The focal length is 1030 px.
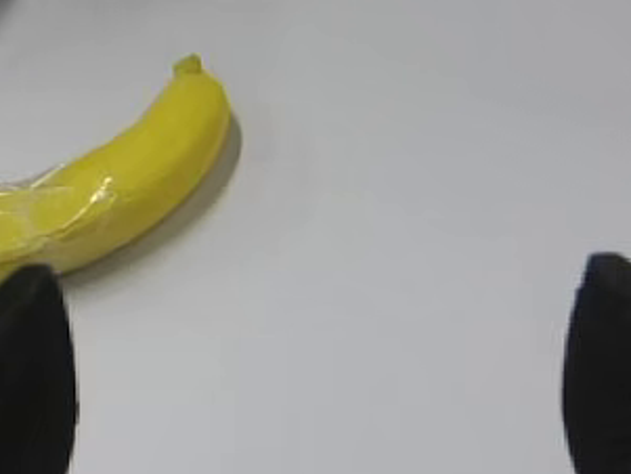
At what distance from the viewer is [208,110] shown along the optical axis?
389 millimetres

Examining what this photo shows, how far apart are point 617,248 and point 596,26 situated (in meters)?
0.11

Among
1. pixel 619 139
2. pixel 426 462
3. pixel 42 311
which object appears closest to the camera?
pixel 42 311

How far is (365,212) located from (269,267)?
0.139ft

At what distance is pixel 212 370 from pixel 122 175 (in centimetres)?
7.5

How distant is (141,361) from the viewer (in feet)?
1.18

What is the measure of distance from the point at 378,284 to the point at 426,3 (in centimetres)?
14.1

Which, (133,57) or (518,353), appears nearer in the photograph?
(518,353)

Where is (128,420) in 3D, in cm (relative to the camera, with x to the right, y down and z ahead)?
(-6.1, 6.0, 34.8)

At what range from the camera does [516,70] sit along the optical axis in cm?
42.2

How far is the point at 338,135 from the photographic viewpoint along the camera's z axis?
0.41 m

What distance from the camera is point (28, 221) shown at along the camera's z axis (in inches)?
14.05

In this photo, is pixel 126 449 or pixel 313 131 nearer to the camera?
pixel 126 449

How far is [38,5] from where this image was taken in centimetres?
44.8

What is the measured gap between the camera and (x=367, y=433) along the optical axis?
34.4 cm

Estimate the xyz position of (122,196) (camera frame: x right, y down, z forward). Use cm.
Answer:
(-6.8, -1.4, 36.3)

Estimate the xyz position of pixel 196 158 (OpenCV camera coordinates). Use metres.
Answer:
(-0.044, -0.029, 0.378)

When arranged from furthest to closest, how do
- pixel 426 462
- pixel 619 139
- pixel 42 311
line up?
1. pixel 619 139
2. pixel 426 462
3. pixel 42 311

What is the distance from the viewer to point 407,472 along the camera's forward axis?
1.104ft

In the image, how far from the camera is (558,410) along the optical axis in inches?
13.61

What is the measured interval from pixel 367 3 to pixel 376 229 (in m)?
0.12

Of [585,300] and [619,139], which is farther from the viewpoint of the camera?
[619,139]

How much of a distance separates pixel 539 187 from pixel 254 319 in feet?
0.39
